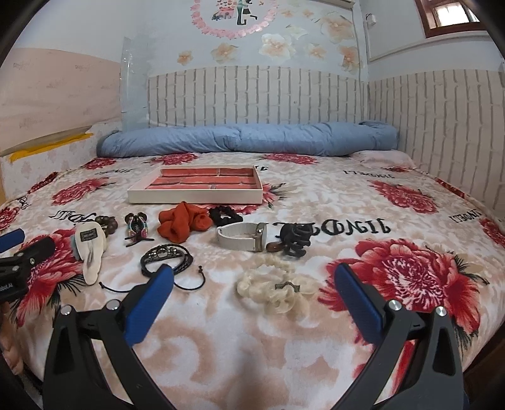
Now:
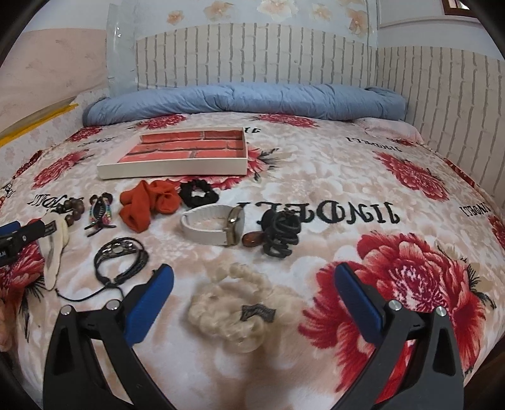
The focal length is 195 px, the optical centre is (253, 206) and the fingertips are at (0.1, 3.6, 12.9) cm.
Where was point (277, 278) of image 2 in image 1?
[297, 268]
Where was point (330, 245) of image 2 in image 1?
[334, 249]
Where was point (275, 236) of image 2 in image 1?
[293, 239]
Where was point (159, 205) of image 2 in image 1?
[196, 222]
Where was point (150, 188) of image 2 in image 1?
[189, 208]
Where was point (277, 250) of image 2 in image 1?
[295, 251]
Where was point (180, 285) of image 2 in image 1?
[222, 276]
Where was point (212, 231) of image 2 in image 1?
[245, 239]
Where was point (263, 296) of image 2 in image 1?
[289, 277]
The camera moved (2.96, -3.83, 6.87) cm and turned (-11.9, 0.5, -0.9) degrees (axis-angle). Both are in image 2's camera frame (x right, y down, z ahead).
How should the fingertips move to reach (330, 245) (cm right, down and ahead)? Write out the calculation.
In image 1: (334, 249)
Lens distortion: small
Without the rotation = (334, 249) rotated by (11.9, -0.5, 0.9) degrees = (330, 209)
Shift in y = 209 - 245 = -36 px
Pixels from centre = 209 - 206 = 3 px
Depth = (focal length · move down - pixels from centre · move ahead) / shift = (195 · (-3.83) - 3 · 6.87) / (-36) = (-746.85 - 20.61) / (-36) = -767.46 / (-36) = 21.3 cm
Right of the camera ≈ 9.1 cm
Down from the camera ≈ 4.5 cm
Offset = (right, down, depth) - fingertips = (9.1, 4.5, 21.3) - (0.1, 3.6, 12.9) = (9.0, 0.9, 8.4) cm
Between the fingers? no
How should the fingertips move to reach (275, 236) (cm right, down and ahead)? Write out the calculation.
In image 1: (293, 239)
Lens distortion: small
Without the rotation = (293, 239) rotated by (11.9, -0.5, 0.9) degrees = (290, 199)
Shift in y = 199 - 236 = -37 px
Pixels from centre = 199 - 206 = -7 px
Depth = (focal length · move down - pixels from centre · move ahead) / shift = (195 · (-3.83) - (-7) · 6.87) / (-37) = (-746.85 - (-48.09)) / (-37) = -698.76 / (-37) = 18.9 cm
Right of the camera = (x - centre x) · depth / focal length = (275 - 253) · 18.9 / 195 = 2.1 cm
Down from the camera = (y - centre y) · depth / focal length = (236 - 206) · 18.9 / 195 = 2.9 cm
Offset = (right, down, depth) - fingertips = (2.1, 2.9, 18.9) - (0.1, 3.6, 12.9) = (2.0, -0.7, 6.0) cm
Between the fingers? no
